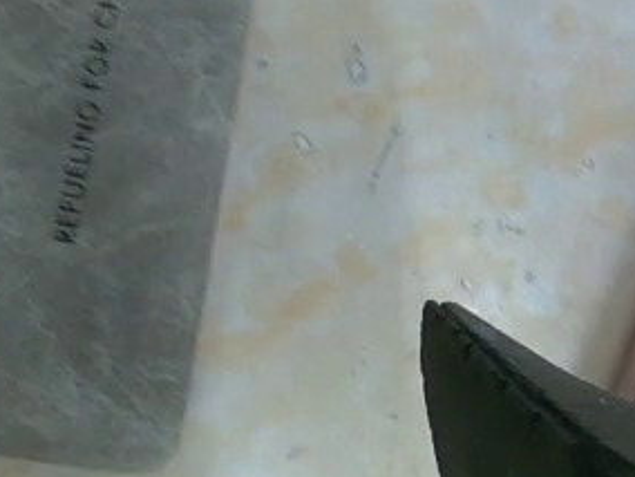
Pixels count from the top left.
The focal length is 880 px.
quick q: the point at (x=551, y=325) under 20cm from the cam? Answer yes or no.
No
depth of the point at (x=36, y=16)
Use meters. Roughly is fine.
I'd estimate 0.18m.
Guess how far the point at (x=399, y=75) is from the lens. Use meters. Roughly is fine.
I'd estimate 0.24m.
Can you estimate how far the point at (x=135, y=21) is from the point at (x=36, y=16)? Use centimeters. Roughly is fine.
Around 2cm, point to point.
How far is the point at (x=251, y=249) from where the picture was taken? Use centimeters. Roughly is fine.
Maybe 23cm.
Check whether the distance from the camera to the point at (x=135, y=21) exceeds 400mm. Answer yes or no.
No
